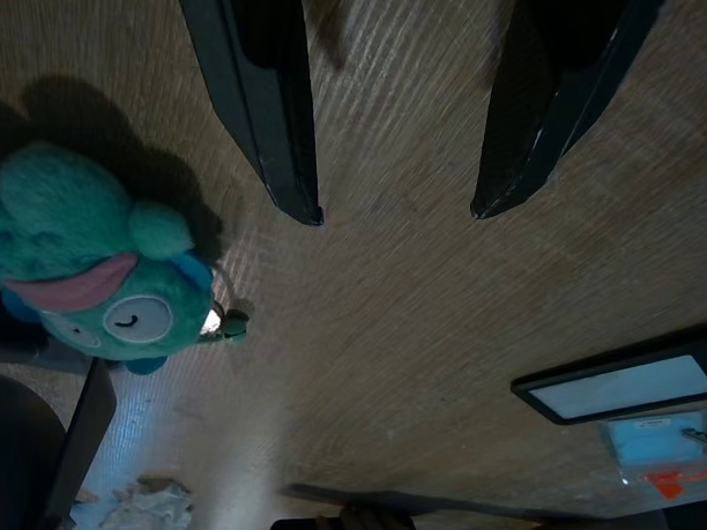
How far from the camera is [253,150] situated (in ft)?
0.264

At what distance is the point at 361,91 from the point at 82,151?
0.098m

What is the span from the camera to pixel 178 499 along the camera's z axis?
1.712 feet

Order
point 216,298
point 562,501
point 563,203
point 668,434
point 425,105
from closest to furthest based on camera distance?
point 425,105 < point 563,203 < point 216,298 < point 668,434 < point 562,501

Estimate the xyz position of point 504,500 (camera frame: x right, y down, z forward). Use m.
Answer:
(0.155, 0.244, 0.468)

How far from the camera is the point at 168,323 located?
178mm

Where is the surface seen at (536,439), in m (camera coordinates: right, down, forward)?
(0.134, 0.129, 0.335)

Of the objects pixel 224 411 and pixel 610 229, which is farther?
pixel 224 411

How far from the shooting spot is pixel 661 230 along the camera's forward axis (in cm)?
16.9

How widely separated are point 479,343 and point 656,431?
169 millimetres

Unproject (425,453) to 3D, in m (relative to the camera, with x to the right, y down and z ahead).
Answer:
(0.059, 0.155, 0.375)

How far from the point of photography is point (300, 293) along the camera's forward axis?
0.708 feet

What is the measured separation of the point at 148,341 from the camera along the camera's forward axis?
0.592ft

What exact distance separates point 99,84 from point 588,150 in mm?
151

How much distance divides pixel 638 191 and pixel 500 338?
0.334ft

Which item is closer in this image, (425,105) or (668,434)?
(425,105)

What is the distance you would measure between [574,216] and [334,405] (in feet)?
0.678

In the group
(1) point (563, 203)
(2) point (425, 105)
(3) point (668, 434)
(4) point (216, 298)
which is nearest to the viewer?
(2) point (425, 105)

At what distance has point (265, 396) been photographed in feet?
1.016

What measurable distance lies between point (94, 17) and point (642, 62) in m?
0.147

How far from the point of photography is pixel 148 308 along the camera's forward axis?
17.0 centimetres

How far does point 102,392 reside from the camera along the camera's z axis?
248mm

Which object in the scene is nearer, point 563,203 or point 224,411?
point 563,203
